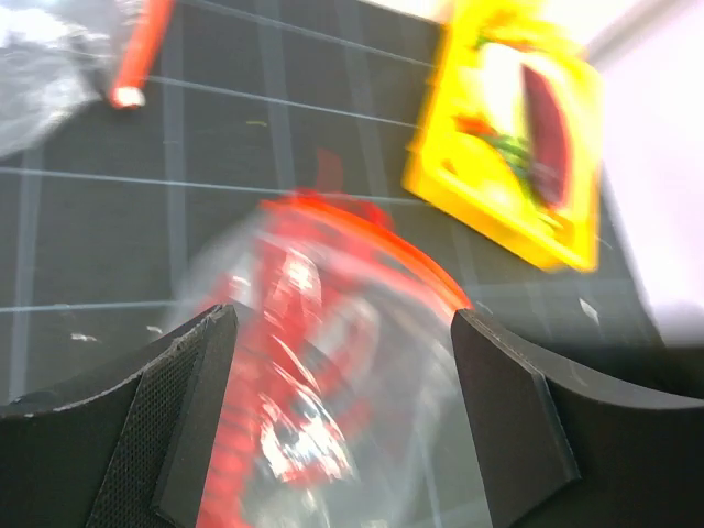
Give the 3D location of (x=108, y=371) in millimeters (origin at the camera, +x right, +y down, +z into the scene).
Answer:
(-53, 23, 94)

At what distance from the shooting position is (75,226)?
33.0cm

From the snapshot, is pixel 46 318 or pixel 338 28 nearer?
pixel 46 318

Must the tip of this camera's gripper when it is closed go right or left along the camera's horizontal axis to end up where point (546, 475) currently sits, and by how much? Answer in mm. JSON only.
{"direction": "right", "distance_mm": 40}

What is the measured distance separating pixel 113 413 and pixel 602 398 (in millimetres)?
80

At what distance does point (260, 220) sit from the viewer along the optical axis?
1.319 feet

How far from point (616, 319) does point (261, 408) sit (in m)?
0.526

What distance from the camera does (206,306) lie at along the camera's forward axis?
1.168 feet

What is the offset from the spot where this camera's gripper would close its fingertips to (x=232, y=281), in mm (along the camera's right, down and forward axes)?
(-98, -6, 214)

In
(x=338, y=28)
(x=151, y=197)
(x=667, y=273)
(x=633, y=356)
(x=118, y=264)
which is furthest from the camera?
(x=667, y=273)

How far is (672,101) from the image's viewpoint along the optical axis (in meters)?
0.668

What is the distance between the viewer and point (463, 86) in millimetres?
549

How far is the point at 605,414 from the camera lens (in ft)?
0.201

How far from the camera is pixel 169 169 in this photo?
1.242ft

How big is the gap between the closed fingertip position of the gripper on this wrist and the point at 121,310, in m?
0.248

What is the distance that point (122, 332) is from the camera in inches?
12.68

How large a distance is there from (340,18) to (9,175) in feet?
1.344

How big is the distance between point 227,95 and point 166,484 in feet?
1.347

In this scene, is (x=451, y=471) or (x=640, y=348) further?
(x=640, y=348)

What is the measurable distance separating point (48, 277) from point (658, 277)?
790 millimetres

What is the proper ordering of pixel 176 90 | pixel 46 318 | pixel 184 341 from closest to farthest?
pixel 184 341 → pixel 46 318 → pixel 176 90

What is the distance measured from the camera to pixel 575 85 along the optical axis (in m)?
0.643

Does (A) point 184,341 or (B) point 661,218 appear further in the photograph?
(B) point 661,218

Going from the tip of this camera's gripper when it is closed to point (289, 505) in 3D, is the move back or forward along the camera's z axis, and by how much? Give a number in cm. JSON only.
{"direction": "forward", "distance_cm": 17.7}

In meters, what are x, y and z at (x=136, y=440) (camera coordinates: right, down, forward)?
(-0.040, 0.033, 0.080)

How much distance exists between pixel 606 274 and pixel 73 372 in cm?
66.0

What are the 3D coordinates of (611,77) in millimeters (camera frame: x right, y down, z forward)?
(456, -334, 755)
